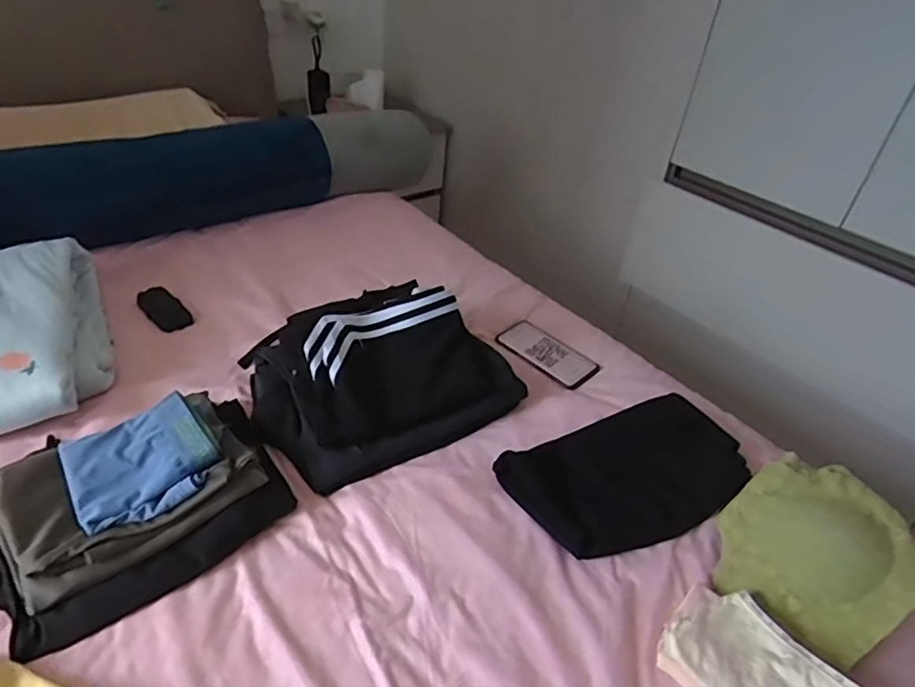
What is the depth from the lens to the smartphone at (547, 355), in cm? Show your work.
Edge pixels: (507, 328), (588, 379)
Actual size across the line of sight ≈ 15.4 cm
Apparent size = √((588 − 507)² + (379 − 328)²) = 96 px
Focal length ≈ 590 px
Depth = focal length × actual size / apparent size = 590 × 15.4 / 96 = 94.6 cm
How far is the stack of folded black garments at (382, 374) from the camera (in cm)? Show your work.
Edge pixels: (262, 438), (488, 344)
Actual size across the line of sight ≈ 33.5 cm
Apparent size = √((488 − 262)² + (438 − 344)²) = 245 px
Depth = focal length × actual size / apparent size = 590 × 33.5 / 245 = 80.7 cm
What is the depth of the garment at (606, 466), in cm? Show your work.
Edge pixels: (528, 515), (736, 440)
Actual size across the line of sight ≈ 27.4 cm
Apparent size = √((736 − 528)² + (515 − 440)²) = 221 px
Depth = focal length × actual size / apparent size = 590 × 27.4 / 221 = 73.1 cm
